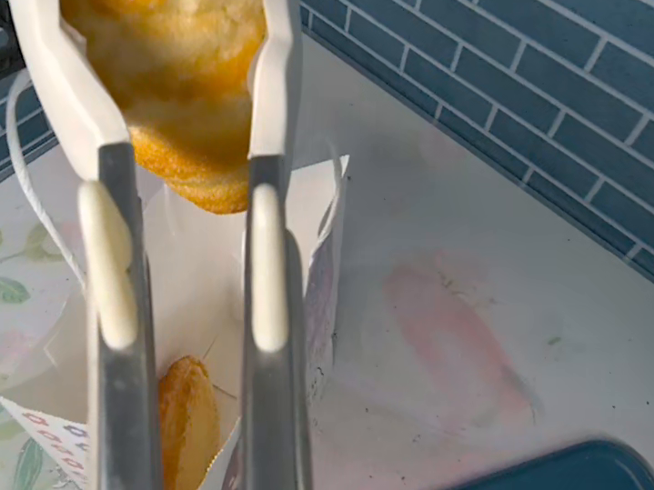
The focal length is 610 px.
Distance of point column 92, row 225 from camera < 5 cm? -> No
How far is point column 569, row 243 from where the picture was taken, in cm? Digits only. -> 69.0
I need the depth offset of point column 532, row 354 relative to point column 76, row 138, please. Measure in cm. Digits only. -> 50.4
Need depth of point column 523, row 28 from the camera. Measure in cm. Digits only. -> 64.2
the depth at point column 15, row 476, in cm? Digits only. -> 50.2
